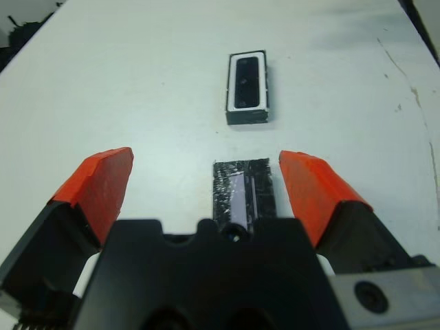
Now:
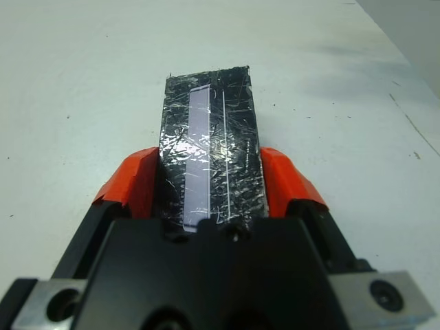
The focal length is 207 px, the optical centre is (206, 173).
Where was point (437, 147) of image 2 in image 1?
[404, 70]
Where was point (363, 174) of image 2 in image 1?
[341, 93]
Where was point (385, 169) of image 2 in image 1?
[357, 88]
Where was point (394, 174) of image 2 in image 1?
[364, 90]
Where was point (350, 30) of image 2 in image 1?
out of view
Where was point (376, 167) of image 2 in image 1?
[351, 88]
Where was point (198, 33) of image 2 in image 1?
[234, 17]
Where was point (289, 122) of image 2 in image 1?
[297, 69]
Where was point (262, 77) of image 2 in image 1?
[280, 42]
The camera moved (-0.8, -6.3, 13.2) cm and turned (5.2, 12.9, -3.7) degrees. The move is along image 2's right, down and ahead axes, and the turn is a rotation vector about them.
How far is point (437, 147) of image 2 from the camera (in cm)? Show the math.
In image 1: (404, 70)
Lens distortion: too large to triangulate
Depth by eye ≈ 16.5 cm
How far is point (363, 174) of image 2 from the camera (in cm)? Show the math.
In image 1: (341, 93)
Lens distortion: small
Corrected for the turn = (341, 93) rotated by (-5.2, -12.9, 3.7) degrees = (283, 127)
Parallax in x = 283 - 363 = -80 px
Pixels from centre = 283 - 206 = 77 px
Depth = (focal length * move right - pixels from centre * move ahead) / parallax = (207 * (-0.8) - 77 * 13.2) / (-80) = (-165.6 - 1016.4) / (-80) = -1182 / (-80) = 14.8 cm
